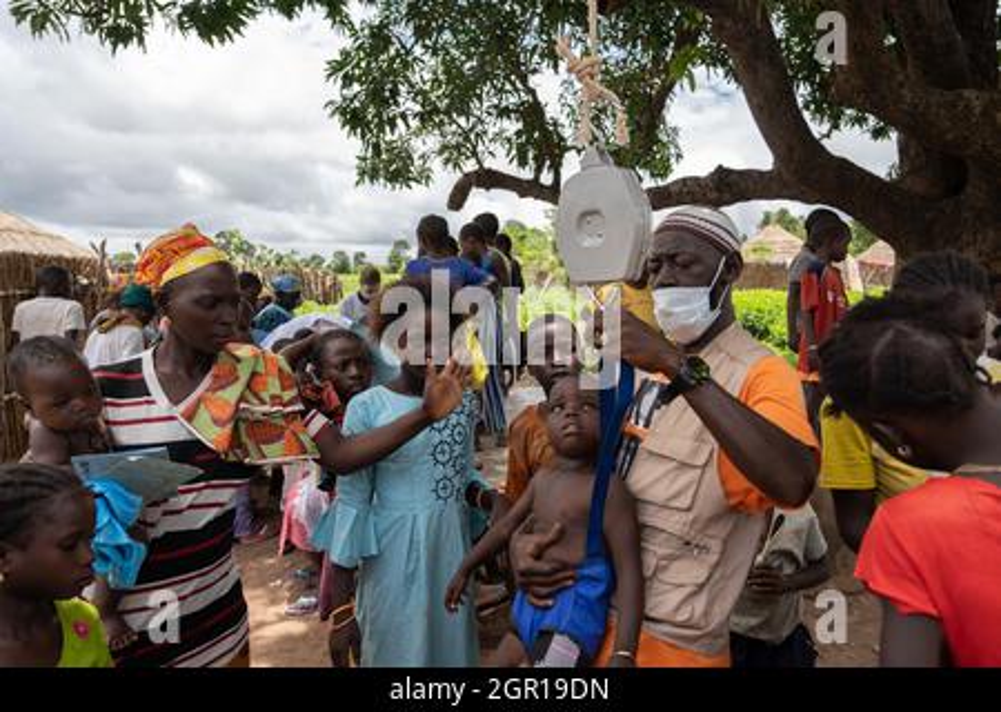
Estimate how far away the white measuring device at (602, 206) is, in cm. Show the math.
Edge pixels: (597, 144), (597, 284)
True span ≈ 25.8 cm
Span in pixels = 284 - 144 = 140 px
Focal length ≈ 750 px
Depth = focal length · true span / span in pixels = 750 · 25.8 / 140 = 138.2 cm
